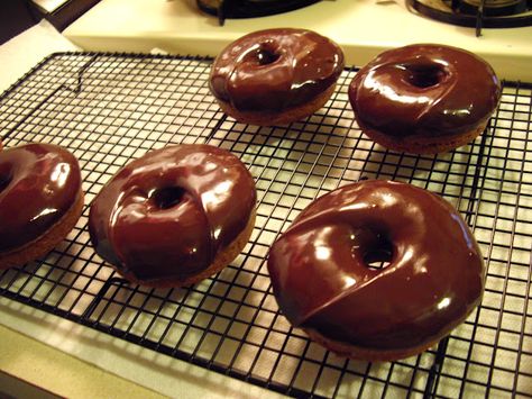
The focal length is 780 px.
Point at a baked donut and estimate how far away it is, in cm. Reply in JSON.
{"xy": [385, 292], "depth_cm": 30.5}
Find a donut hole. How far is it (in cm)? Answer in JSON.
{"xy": [425, 75], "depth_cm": 40.0}
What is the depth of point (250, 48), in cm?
43.7
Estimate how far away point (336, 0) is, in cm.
53.3
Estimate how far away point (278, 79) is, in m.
0.411
